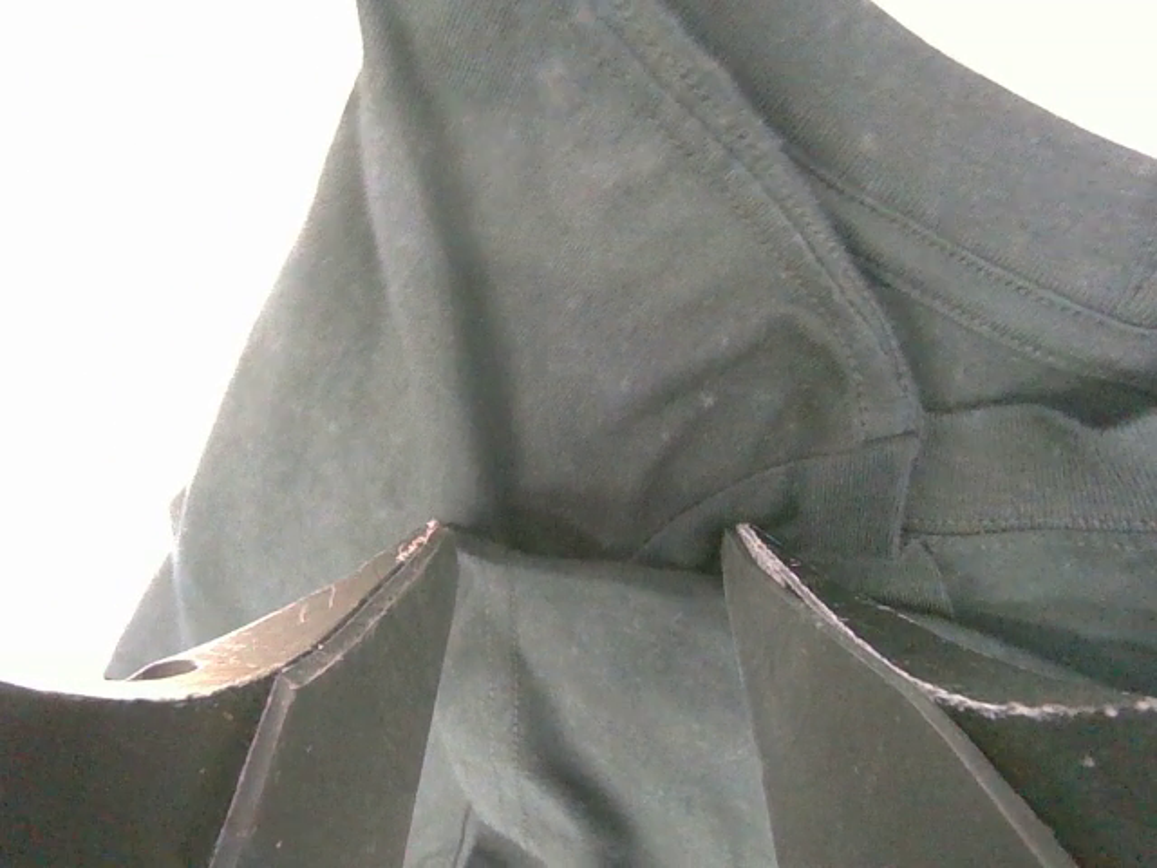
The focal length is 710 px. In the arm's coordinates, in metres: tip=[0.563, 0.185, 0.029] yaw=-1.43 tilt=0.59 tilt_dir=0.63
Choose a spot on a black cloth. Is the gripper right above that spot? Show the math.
Black cloth: pixel (648, 275)
Spot straight below the gripper: (586, 530)
Gap right in the picture ≈ 0.013 m
Gap up in the picture ≈ 0.054 m
Picture right, in the arm's axes = (cos(yaw), sin(yaw)) = (cos(-1.43), sin(-1.43)) = (0.140, -0.990)
Picture up, in the arm's axes = (-sin(yaw), cos(yaw)) = (0.990, 0.140)
Move = gap right × picture right + gap up × picture up = 0.013 × (0.140, -0.990) + 0.054 × (0.990, 0.140) = (0.055, -0.005) m
New position = tip + move = (0.563, 0.185) + (0.055, -0.005) = (0.618, 0.180) m
Distance to move = √(0.055² + (-0.005)²) = 0.055 m
Lined up (within 0.02 m)? 0.055 ≥ 0.02, so no
